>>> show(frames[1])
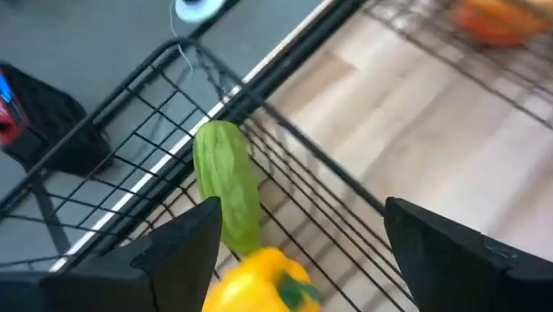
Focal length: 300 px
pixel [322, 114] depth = 30.0 cm
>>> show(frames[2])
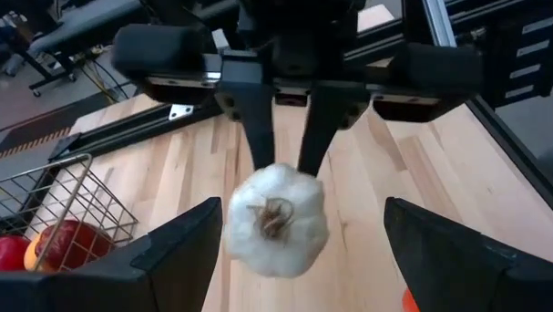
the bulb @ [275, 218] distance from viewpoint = 11.1 cm
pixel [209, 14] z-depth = 69.9 cm
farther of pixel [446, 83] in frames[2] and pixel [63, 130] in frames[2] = pixel [63, 130] in frames[2]
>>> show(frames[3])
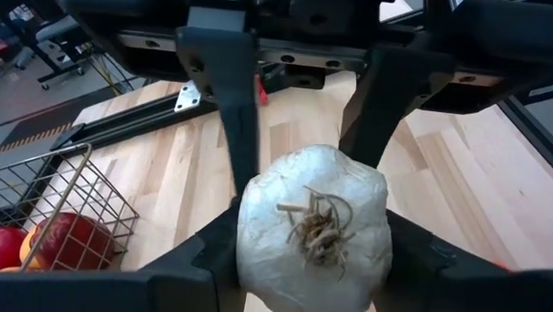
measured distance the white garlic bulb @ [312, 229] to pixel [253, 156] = 5.0 cm
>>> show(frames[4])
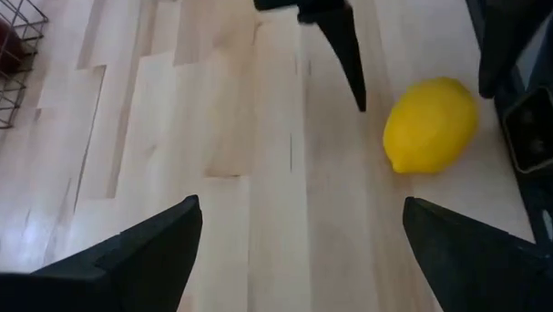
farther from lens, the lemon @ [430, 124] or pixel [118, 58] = pixel [118, 58]
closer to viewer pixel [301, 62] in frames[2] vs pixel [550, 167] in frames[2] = pixel [301, 62] in frames[2]
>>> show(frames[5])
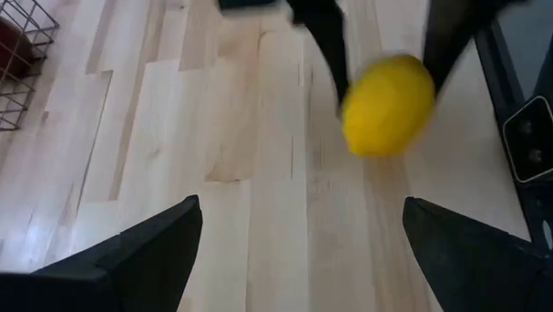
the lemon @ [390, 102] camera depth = 16.3 cm
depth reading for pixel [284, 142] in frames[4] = 24.4 cm
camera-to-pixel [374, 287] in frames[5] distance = 19.4 cm
